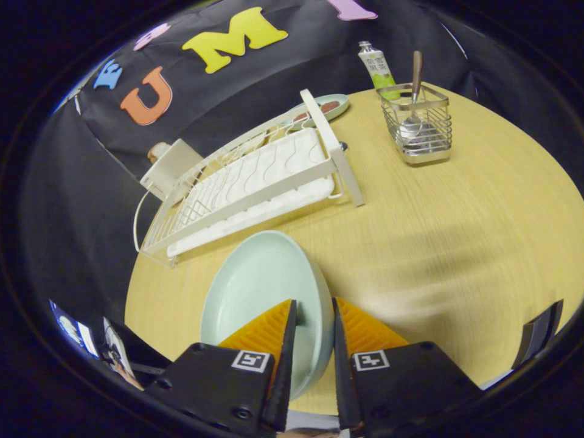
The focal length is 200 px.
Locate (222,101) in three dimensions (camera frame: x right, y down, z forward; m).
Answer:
(-0.294, -0.532, 0.601)

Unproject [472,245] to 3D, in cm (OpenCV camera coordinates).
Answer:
(17.6, 2.9, 12.9)

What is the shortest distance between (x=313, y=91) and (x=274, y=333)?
78.1 cm

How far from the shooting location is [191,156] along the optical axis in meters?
0.595

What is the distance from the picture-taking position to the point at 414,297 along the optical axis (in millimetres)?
134

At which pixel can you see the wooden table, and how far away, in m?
[468, 243], 0.134 m

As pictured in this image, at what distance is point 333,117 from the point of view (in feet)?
1.410

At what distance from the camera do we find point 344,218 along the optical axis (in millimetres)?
239

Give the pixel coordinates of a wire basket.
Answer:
(417,124)

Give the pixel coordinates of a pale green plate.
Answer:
(255, 286)

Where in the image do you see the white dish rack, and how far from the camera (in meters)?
(249,182), 0.390 meters

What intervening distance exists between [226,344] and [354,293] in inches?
5.20

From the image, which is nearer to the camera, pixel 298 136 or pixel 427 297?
pixel 427 297

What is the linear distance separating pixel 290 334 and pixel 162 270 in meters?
0.474

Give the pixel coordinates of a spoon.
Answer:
(414,97)

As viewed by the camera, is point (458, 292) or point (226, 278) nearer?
point (458, 292)

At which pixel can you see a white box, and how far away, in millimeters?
[171,166], 511 millimeters

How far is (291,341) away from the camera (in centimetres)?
8.8

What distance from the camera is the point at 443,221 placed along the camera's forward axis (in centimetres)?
16.6

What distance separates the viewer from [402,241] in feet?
0.590

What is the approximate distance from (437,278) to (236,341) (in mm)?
171

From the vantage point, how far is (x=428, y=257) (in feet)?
0.500

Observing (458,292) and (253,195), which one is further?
(253,195)
